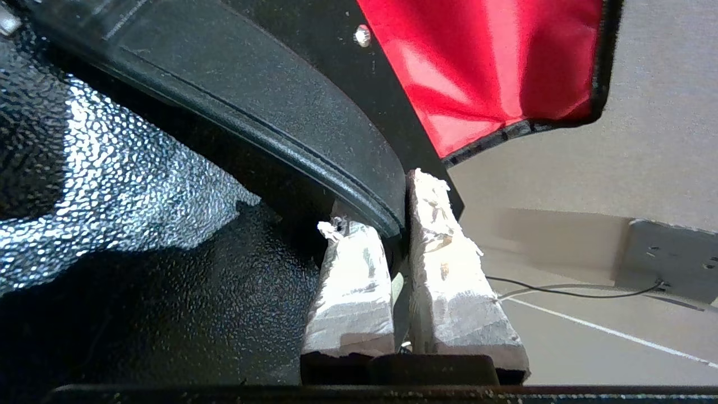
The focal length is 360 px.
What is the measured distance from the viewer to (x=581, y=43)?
0.723 ft

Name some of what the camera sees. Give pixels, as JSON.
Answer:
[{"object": "case", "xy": [314, 129]}]

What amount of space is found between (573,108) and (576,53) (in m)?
0.046

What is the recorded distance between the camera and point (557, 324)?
2.245 ft

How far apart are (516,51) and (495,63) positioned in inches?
0.59

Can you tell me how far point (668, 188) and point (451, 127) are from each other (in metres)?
0.185

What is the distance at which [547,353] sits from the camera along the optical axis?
0.674m

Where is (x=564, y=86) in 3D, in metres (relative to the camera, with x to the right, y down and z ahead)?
(0.142, -0.082, 0.249)

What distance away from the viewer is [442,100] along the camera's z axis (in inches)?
10.47

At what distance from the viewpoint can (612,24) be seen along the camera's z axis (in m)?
0.204

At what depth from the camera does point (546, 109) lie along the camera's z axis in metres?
0.269

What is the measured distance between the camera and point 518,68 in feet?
0.815

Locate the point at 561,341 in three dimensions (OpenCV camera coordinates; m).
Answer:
(0.378, 0.258, 0.670)

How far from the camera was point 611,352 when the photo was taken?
0.633 m

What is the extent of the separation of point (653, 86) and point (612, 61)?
31 mm
